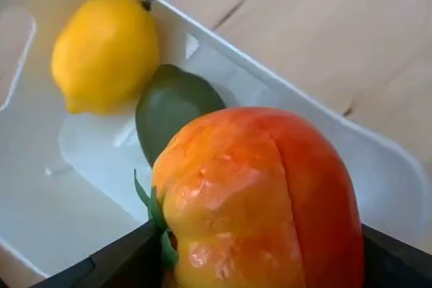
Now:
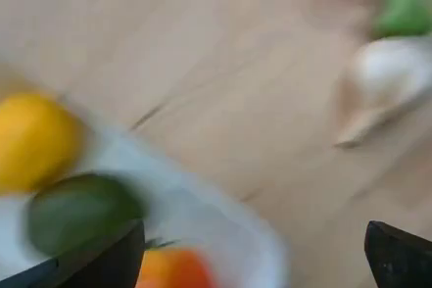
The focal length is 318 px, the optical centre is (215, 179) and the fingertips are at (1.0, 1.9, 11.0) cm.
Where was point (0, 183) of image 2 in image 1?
[89, 95]
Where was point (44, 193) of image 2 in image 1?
[142, 99]
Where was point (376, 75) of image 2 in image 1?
out of view
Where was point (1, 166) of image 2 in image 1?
[87, 75]
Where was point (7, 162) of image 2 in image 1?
[93, 70]
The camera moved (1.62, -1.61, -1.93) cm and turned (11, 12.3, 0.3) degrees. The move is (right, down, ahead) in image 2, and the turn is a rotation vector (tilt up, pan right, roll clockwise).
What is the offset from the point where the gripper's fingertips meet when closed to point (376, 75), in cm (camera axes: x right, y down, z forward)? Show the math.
In image 1: out of view, so can't triangulate
Depth ~ 18.4 cm
Right of the camera = (x - centre x) * depth / focal length = (376 - 215) * 18.4 / 318 = 9.3 cm
Down from the camera = (y - centre y) * depth / focal length = (75 - 179) * 18.4 / 318 = -6.0 cm
Offset = (right, down, depth) - fingertips = (9.3, -6.0, 18.4) - (1.0, 1.9, 11.0) = (8.3, -7.9, 7.4) cm
Would the fingertips close on that exact spot? no
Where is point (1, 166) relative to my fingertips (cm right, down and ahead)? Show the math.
In image 1: (87, 75)
Lens distortion: small
Corrected for the turn = (87, 75) rotated by (-11, -12.3, -0.3) degrees = (7, 132)
Shift in y = 132 - 166 = -34 px
Pixels from centre = 132 - 179 = -47 px
Depth = (focal length * move down - pixels from centre * move ahead) / shift = (318 * (-1.61) - (-47) * (-1.93)) / (-34) = (-511.98 - 90.71) / (-34) = -602.69 / (-34) = 17.7 cm
Right of the camera ~ -12.1 cm
Down from the camera ~ -0.8 cm
Offset = (right, down, depth) - fingertips = (-12.1, -0.8, 17.7) - (1.0, 1.9, 11.0) = (-13.1, -2.7, 6.7) cm
Would the fingertips close on that exact spot? no
